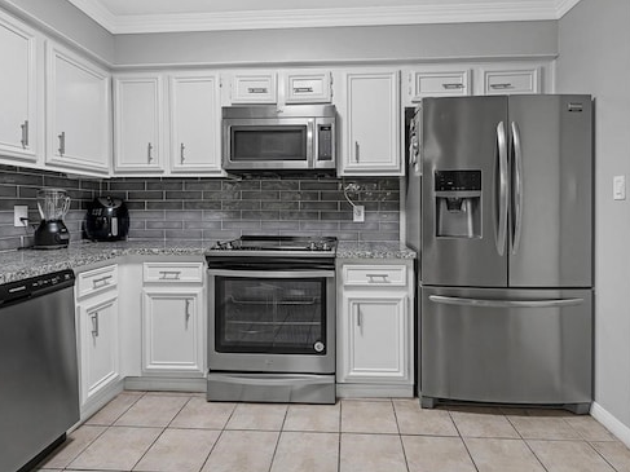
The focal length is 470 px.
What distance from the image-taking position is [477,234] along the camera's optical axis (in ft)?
8.50

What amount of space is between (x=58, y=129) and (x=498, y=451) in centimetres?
284

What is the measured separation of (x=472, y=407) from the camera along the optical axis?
2732mm

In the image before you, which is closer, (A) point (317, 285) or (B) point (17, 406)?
(B) point (17, 406)

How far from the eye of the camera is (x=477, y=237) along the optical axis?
2.58 metres

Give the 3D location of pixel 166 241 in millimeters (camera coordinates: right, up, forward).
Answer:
(-1114, -37, 3515)

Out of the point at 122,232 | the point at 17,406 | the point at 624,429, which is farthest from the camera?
the point at 122,232

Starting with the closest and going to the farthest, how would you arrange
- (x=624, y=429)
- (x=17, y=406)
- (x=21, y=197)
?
(x=17, y=406)
(x=624, y=429)
(x=21, y=197)

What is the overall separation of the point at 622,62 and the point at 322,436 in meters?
2.35

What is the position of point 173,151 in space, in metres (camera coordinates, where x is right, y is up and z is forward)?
(-0.97, 0.58, 3.20)

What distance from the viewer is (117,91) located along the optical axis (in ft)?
10.5

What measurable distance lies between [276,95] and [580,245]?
80.8 inches

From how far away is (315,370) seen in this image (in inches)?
111

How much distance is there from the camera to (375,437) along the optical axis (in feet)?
7.81

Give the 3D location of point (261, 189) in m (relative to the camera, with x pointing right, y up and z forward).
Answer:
(-0.39, 0.35, 3.48)

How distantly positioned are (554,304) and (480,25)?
1788 mm

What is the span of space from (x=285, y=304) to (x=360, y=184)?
1.11 meters

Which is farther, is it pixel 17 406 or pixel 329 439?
pixel 329 439

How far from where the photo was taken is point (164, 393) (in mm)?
2950

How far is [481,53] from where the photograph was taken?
298 centimetres

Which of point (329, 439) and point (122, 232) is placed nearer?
point (329, 439)

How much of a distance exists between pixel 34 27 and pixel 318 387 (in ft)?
8.21

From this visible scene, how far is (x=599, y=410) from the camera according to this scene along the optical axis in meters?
2.52
